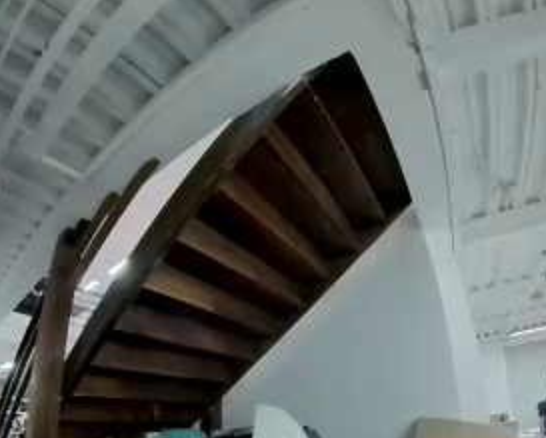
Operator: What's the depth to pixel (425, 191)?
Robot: 1.79 meters
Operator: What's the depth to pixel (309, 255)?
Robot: 1.84 meters
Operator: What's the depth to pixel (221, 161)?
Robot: 1.23 meters
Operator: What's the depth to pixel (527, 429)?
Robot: 3.55 meters
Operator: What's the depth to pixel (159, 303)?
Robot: 1.46 meters
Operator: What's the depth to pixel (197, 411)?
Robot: 2.03 meters
